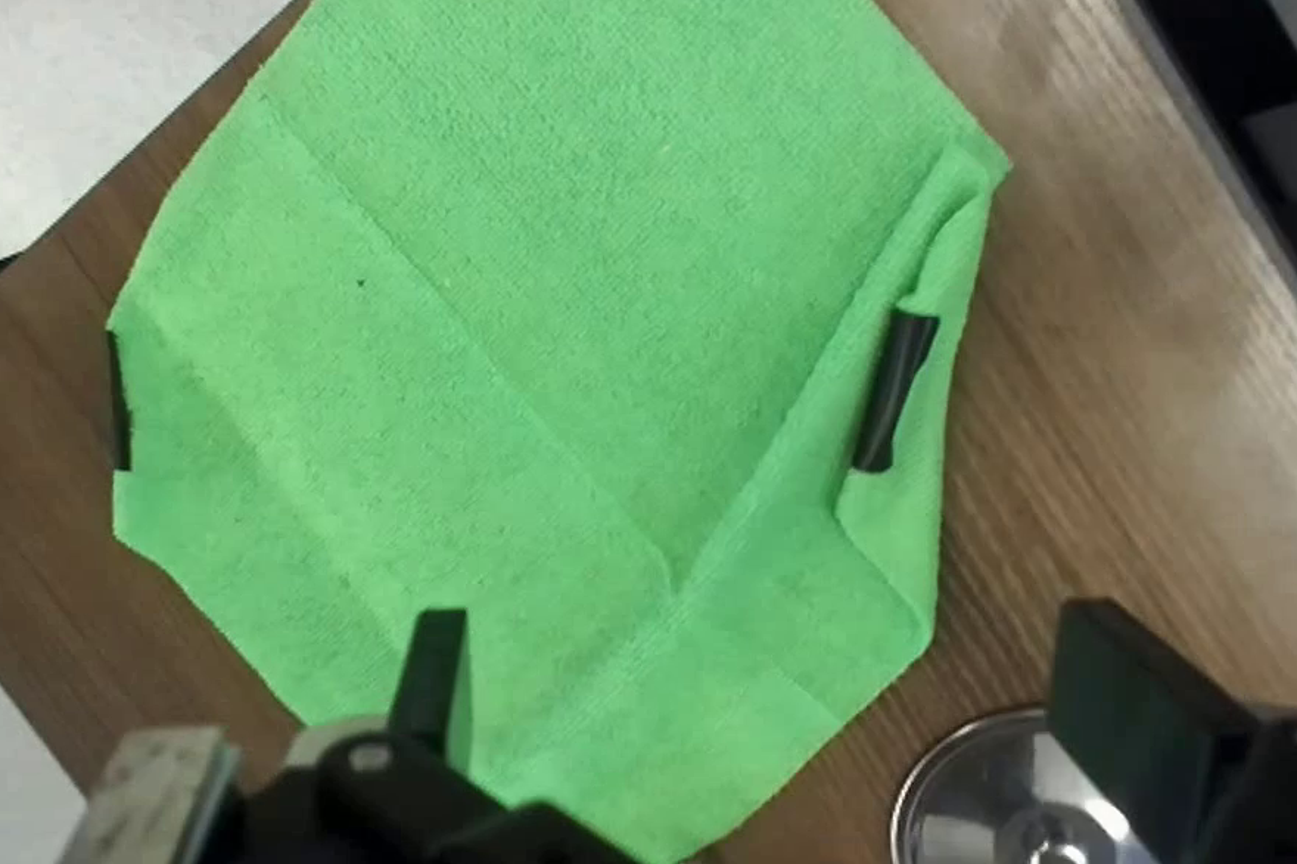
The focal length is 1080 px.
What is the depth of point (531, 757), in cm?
37.2
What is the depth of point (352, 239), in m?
0.342
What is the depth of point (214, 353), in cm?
36.2
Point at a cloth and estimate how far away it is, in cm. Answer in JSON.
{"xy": [554, 224], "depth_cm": 33.0}
